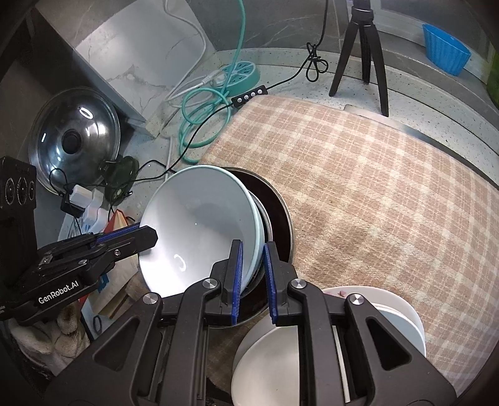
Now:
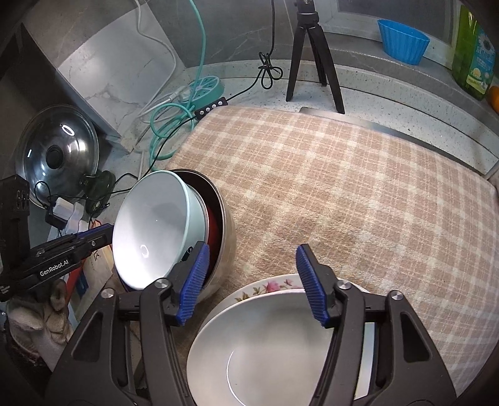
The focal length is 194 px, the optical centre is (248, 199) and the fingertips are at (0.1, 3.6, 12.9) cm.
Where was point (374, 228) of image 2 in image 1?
[417, 242]
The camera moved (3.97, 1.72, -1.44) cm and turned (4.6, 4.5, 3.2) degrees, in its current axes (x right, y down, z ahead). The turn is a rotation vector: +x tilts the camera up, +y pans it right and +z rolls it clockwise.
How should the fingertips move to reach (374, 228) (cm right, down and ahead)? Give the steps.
Same point in image 1: (417, 242)
Lens distortion: too large to triangulate
Estimated depth ≈ 16.4 cm
Right of the camera ≈ 12.7 cm
Down from the camera ≈ 3.0 cm
Offset = (right, down, depth) - fingertips = (12.7, 3.0, 16.4) - (0.1, 3.6, 12.9) = (12.6, -0.6, 3.5) cm
Between the fingers? no
